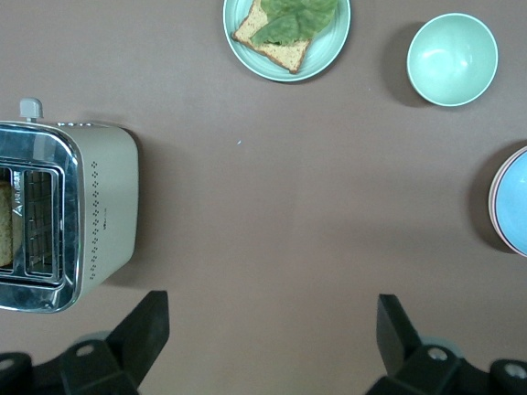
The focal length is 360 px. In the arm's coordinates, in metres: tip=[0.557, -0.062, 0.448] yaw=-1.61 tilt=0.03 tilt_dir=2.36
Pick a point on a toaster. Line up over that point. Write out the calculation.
Toaster: pixel (68, 173)
Spot straight below the gripper: (295, 186)
Offset right in the picture ≈ -0.279 m
Offset up in the picture ≈ 0.046 m
Picture right, in the arm's axes = (cos(yaw), sin(yaw)) = (cos(-1.61), sin(-1.61)) = (-0.039, -0.999)
Picture up, in the arm's axes = (-sin(yaw), cos(yaw)) = (0.999, -0.039)
Move = offset right × picture right + offset up × picture up = -0.279 × (-0.039, -0.999) + 0.046 × (0.999, -0.039) = (0.057, 0.277) m
Goal = tip + move = (0.557, -0.062) + (0.057, 0.277) = (0.614, 0.215) m
Length of the move = √(0.057² + 0.277²) = 0.283 m
Already lined up (within 0.02 m)? 0.283 ≥ 0.02, so no
